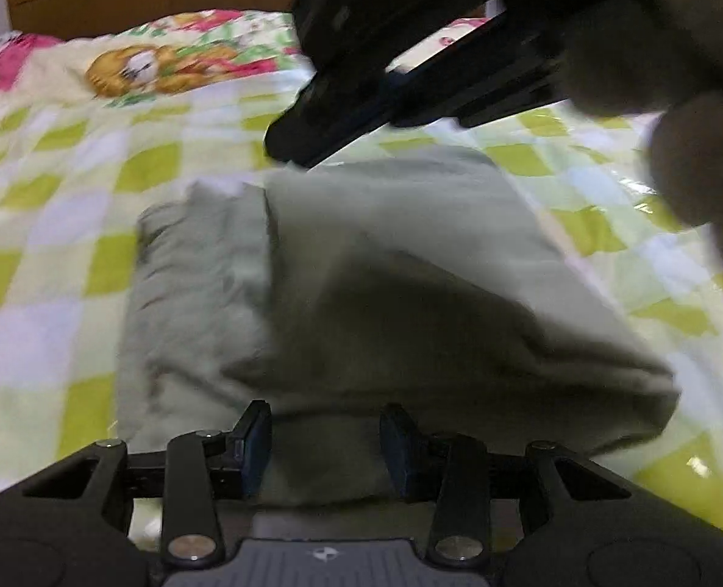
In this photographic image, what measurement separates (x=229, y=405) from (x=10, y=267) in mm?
196

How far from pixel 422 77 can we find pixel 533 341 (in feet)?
0.322

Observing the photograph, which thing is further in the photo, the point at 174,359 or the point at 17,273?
the point at 17,273

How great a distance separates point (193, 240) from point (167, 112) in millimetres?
352

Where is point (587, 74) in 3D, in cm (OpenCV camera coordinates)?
(5.2, -4.9, 8.5)

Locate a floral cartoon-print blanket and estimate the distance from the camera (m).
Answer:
(175, 61), 0.607 m

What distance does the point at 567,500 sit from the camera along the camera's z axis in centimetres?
6.9

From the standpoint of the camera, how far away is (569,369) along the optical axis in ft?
0.478

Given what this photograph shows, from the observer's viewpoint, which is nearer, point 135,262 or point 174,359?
point 174,359

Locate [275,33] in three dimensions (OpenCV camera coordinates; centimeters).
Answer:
(-17.6, -56.4, 85.6)

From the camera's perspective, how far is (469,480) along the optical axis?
3.14 inches

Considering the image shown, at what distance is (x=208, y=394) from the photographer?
0.166 metres

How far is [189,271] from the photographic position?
0.686 feet

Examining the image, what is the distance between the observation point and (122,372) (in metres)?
0.182

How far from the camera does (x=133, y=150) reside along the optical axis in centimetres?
34.1

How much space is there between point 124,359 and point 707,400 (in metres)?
0.292

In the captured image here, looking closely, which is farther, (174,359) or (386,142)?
(386,142)

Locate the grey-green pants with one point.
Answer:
(381, 298)

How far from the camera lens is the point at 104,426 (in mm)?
169

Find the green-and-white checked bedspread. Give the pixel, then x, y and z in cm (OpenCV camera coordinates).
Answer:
(15,273), at (-21.5, -1.4, 22.5)
